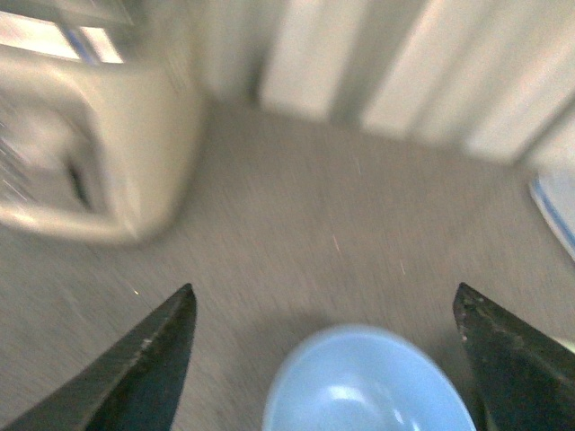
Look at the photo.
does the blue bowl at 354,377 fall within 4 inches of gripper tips no
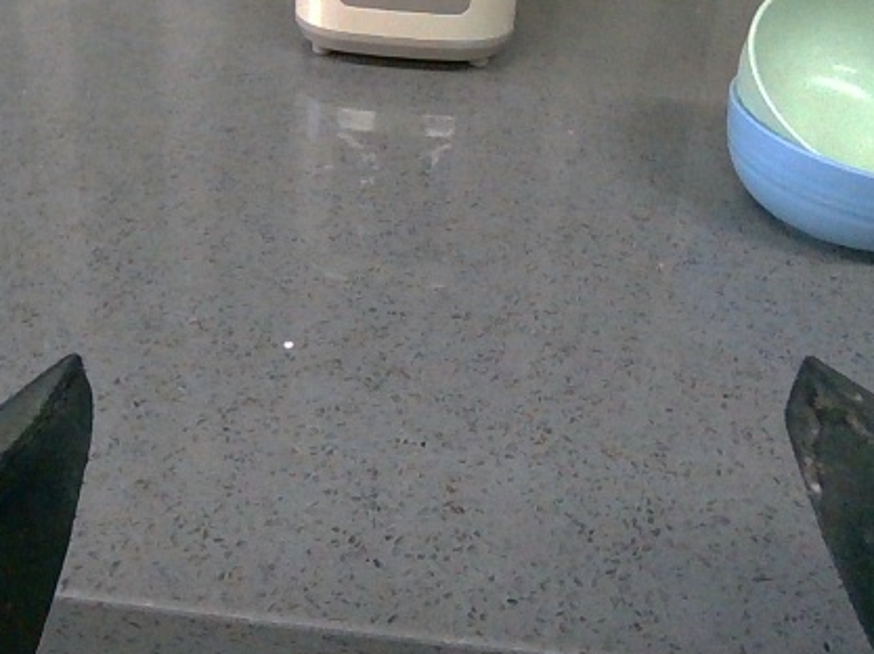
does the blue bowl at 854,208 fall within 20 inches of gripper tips yes
